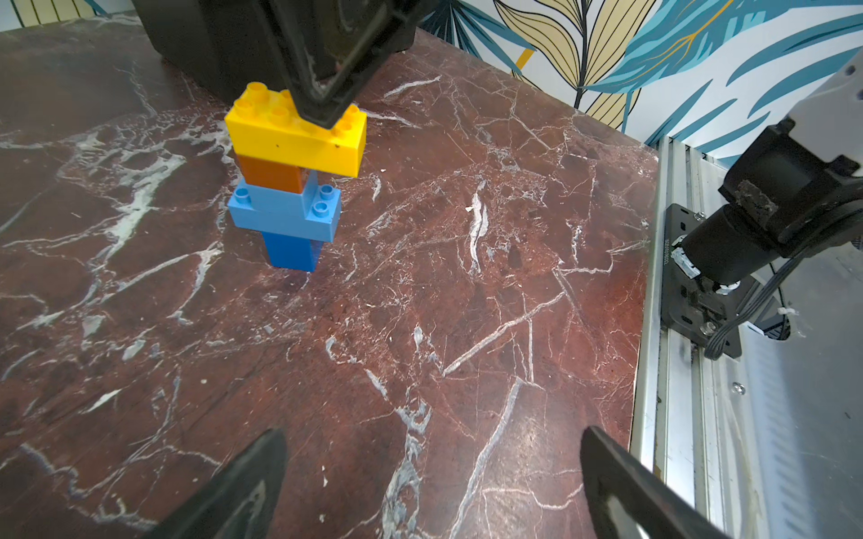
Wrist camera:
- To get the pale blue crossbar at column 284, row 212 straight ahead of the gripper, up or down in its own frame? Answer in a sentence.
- To aim directly at the pale blue crossbar at column 284, row 212, the end effector must shift, in its own frame, up.
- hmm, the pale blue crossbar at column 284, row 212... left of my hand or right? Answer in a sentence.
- Relative to the end effector, the pale blue crossbar at column 284, row 212 falls on the left.
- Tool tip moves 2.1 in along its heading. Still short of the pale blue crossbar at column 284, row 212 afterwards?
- yes
